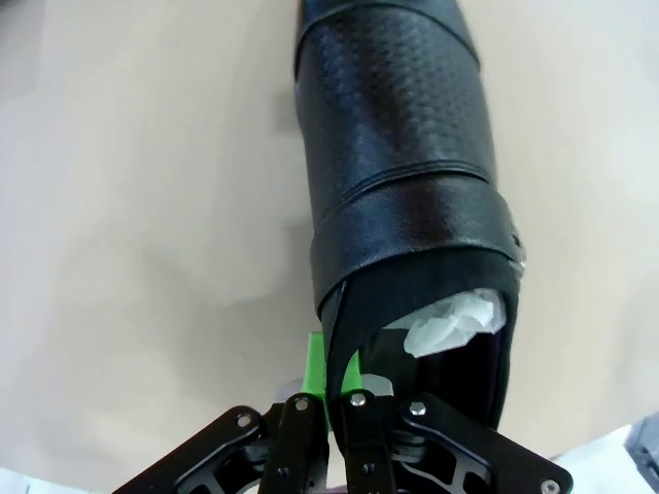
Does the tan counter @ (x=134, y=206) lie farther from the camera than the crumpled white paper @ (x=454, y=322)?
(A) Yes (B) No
A
